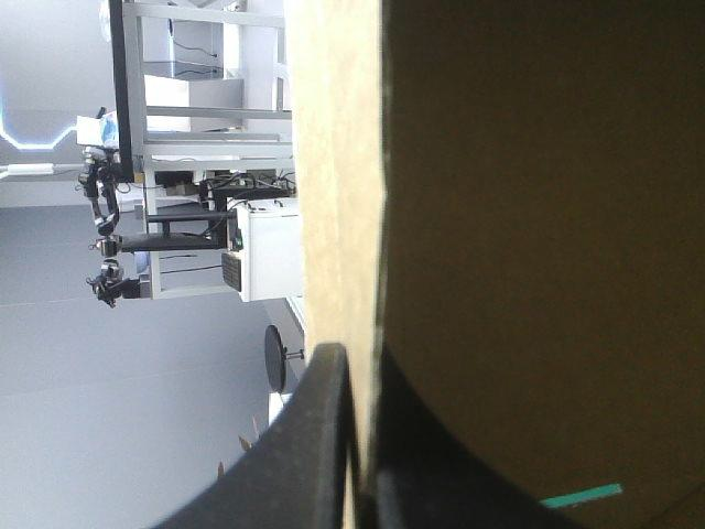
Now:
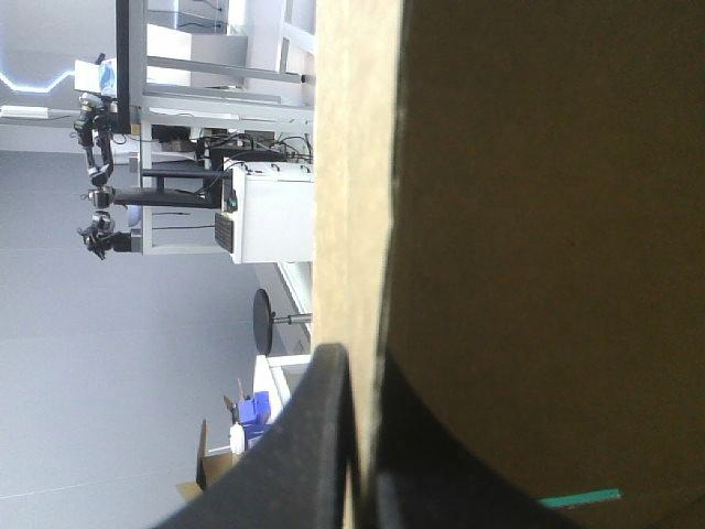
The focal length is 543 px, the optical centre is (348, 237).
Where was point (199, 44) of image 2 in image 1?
[197, 90]
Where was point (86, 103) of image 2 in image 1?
[89, 156]
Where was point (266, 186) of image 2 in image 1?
[270, 223]
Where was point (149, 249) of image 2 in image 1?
[158, 294]
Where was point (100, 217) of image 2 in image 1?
[109, 266]
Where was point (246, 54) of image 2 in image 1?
[243, 96]
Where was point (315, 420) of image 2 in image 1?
on the gripper
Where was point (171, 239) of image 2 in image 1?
[179, 282]
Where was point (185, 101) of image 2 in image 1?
[186, 147]
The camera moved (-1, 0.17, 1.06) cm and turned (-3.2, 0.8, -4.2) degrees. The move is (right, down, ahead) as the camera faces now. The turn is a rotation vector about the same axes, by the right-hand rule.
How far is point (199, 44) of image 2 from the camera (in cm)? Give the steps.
In image 1: (197, 90)
Lens distortion: small
With the camera's turn undone = (197, 90) rotated by (3.2, -0.8, 4.2) degrees = (199, 45)
Disparity in y = 45 - 44 = 1 px, too small to triangulate
Estimated depth ≈ 428.6 cm
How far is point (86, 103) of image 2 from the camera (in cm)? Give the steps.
In image 1: (89, 156)
Lens distortion: small
With the camera's turn undone = (89, 156) rotated by (3.2, -0.8, 4.2) degrees = (85, 105)
Disparity in y = 105 - 103 = 2 px, too small to triangulate
Estimated depth ≈ 319.3 cm
